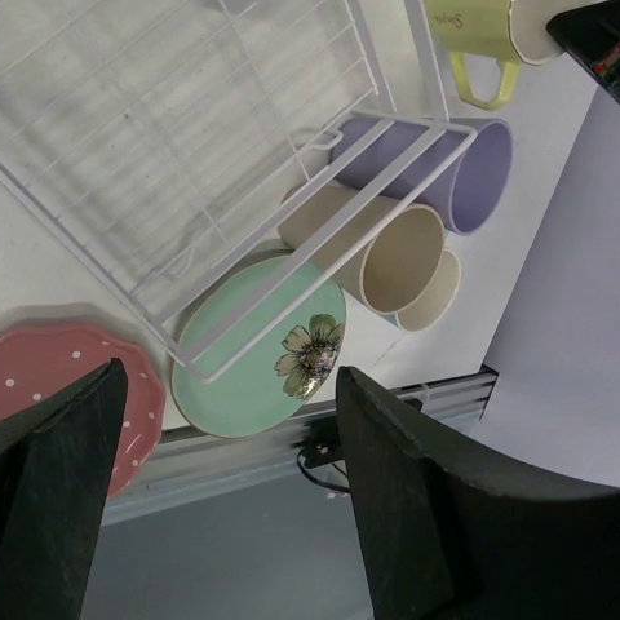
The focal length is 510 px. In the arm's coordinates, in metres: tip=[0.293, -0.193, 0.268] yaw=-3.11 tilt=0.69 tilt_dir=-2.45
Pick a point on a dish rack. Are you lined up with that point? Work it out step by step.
Dish rack: at (149, 142)
Where the gripper would land if lowered straight down: (36, 190)
Gap right in the picture: about 0.083 m
Gap up in the picture: about 0.024 m
Picture right, in the arm's axes = (cos(yaw), sin(yaw)) = (cos(-3.11), sin(-3.11)) = (-1.000, -0.032)
Picture up, in the arm's axes = (-sin(yaw), cos(yaw)) = (0.032, -1.000)
Move = gap right * picture right + gap up * picture up = 0.083 * (-1.000, -0.032) + 0.024 * (0.032, -1.000) = (-0.082, -0.027) m
Target = tip + move = (0.293, -0.193) + (-0.082, -0.027) = (0.211, -0.220) m
Distance to move = sqrt((-0.082)^2 + (-0.027)^2) = 0.086 m
Lined up (within 0.02 m)? 0.086 >= 0.02, so no
